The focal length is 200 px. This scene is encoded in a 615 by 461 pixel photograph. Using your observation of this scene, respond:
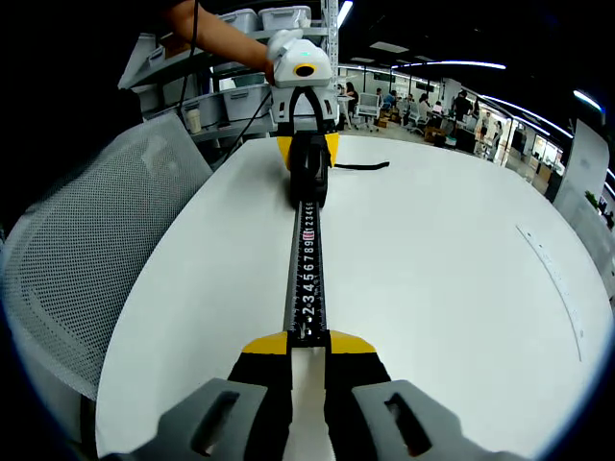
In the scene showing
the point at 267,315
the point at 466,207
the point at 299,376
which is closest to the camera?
the point at 299,376

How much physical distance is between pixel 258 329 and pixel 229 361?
0.033 meters

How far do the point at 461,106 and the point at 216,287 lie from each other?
5807mm

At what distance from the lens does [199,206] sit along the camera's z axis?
0.867ft

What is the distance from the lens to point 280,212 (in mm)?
245

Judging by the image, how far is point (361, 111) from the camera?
3.346 meters

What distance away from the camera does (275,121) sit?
9.48 inches

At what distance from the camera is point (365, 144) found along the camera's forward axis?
1.598ft

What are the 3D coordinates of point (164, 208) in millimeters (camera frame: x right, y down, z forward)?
(-231, -45, 260)

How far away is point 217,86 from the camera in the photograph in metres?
2.166

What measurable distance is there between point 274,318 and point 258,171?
28.4 cm

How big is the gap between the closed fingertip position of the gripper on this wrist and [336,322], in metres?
0.021

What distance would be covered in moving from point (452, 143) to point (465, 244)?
15.349 ft

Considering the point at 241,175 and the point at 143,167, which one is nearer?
the point at 143,167

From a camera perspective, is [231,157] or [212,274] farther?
[231,157]

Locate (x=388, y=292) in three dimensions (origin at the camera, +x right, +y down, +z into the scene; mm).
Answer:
(65, 46, 157)

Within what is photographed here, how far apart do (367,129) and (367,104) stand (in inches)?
24.10

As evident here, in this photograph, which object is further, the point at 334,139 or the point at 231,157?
the point at 231,157

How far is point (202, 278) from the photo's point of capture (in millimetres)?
169

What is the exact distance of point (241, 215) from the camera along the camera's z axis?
9.57 inches

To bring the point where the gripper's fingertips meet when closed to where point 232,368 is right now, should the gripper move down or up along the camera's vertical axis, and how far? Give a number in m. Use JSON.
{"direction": "down", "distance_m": 0.027}

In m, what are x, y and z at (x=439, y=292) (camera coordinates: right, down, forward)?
(0.116, 0.050, 0.152)

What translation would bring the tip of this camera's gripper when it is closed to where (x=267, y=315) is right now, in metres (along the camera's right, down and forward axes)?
(-0.037, -0.003, 0.018)

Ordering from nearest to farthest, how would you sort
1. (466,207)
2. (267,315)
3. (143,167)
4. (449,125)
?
(267,315) < (143,167) < (466,207) < (449,125)

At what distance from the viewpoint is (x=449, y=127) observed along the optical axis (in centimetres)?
331.4

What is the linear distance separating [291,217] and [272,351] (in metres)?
0.174

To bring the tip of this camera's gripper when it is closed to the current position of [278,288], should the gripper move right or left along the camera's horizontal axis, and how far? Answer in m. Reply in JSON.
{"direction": "left", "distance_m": 0.031}
